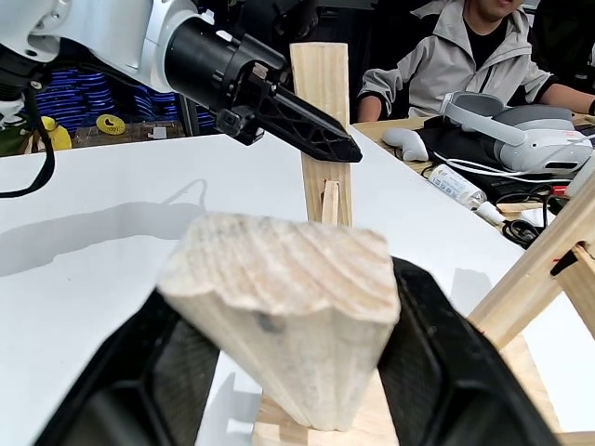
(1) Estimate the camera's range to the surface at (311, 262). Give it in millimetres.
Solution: 61mm
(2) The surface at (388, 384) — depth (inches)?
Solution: 2.8in
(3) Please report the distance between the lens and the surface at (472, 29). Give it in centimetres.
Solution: 89.2cm
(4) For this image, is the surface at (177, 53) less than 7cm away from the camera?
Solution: no
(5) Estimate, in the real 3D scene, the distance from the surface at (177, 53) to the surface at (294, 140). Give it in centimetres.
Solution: 8.6cm
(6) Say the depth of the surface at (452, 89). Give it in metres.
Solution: 0.971m
